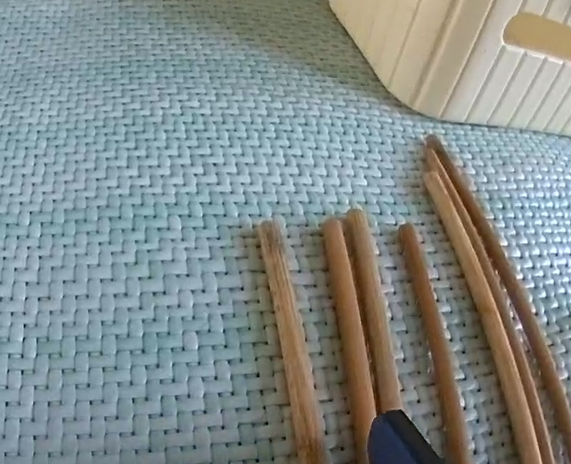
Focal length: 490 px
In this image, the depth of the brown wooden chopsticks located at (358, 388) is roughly 134 millimetres.
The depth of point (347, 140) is 203 millimetres.
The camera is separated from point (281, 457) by 119 millimetres.
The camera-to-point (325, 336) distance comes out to 144 millimetres.
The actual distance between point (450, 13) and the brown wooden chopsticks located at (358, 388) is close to 153 millimetres.
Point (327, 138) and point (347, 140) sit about 9 millimetres from each other.
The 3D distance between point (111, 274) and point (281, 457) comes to 73 millimetres.
